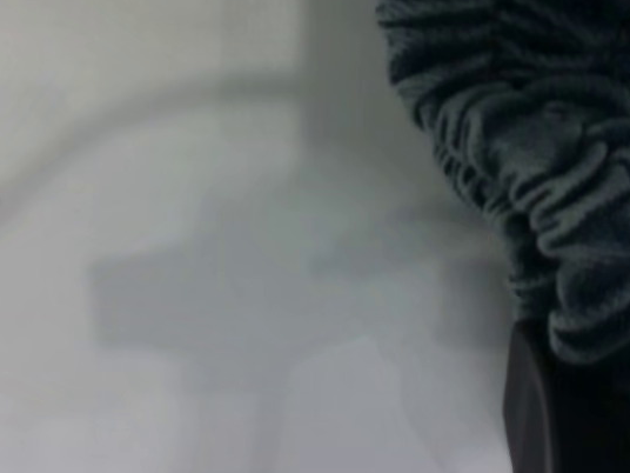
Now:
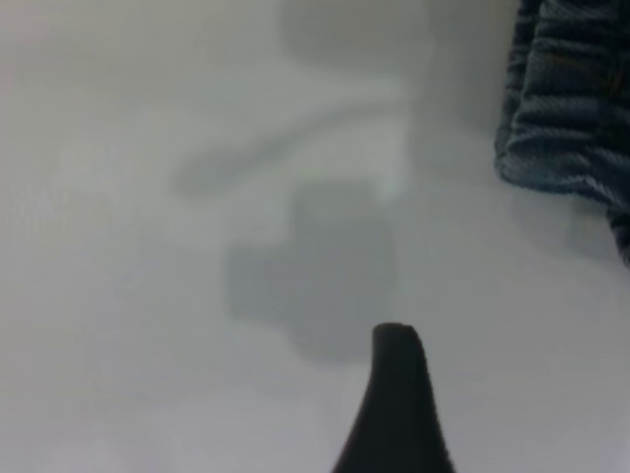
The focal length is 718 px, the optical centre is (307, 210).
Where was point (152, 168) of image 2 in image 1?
out of view
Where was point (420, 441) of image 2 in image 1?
on the gripper
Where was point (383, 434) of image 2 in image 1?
on the gripper
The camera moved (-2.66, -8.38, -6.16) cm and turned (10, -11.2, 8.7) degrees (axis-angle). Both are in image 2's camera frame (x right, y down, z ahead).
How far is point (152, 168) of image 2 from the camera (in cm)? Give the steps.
Same point in image 1: out of view, so can't triangulate
Depth by eye ≈ 18.7 cm
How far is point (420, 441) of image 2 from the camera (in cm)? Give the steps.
Same point in image 1: it moves with the camera, so can't triangulate
Depth by eye ≈ 8.9 cm
